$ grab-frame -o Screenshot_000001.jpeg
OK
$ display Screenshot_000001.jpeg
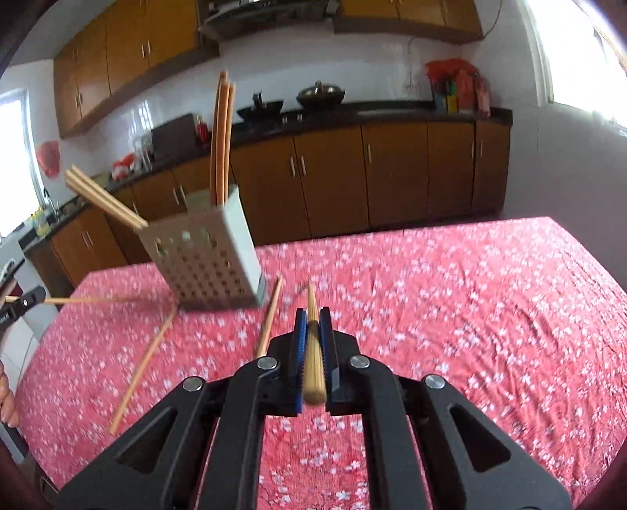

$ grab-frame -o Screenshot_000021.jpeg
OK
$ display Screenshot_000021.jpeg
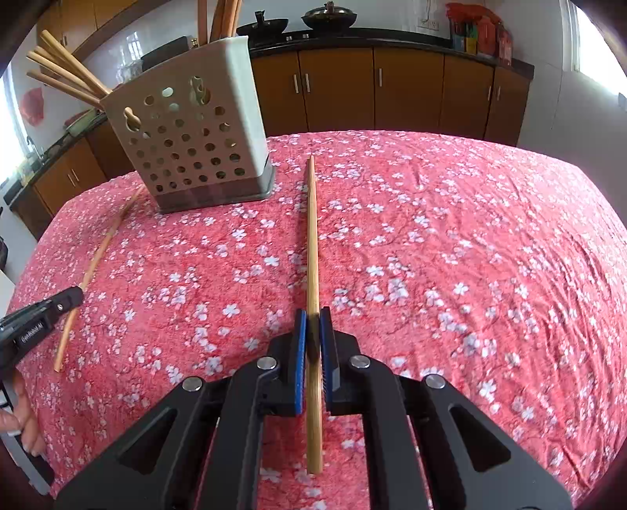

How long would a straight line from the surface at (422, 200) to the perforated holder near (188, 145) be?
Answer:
around 20.2 cm
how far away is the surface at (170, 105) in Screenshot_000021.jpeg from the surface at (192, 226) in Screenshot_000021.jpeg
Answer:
around 10.8 cm
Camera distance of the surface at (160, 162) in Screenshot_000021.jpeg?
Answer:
around 17.4 cm
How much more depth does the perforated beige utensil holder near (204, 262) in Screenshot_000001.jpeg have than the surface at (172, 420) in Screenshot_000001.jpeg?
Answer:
around 20.8 cm
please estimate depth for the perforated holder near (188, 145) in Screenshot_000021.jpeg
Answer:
around 16.4 cm
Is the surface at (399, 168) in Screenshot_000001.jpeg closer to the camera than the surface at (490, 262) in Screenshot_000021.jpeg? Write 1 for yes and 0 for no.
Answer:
0
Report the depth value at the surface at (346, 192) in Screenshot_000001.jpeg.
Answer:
around 138.7 cm
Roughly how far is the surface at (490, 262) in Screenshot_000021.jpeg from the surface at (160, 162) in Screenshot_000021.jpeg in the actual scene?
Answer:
around 28.2 cm
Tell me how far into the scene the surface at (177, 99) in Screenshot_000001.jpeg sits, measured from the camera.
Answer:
around 141.8 cm
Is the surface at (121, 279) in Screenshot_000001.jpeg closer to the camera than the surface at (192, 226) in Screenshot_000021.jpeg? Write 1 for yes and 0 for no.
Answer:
0
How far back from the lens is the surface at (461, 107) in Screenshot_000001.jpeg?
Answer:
around 127.0 cm
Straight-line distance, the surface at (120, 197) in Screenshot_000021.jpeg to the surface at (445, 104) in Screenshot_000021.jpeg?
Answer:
around 153.3 cm
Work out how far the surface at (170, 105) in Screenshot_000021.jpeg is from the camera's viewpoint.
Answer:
around 13.3 cm
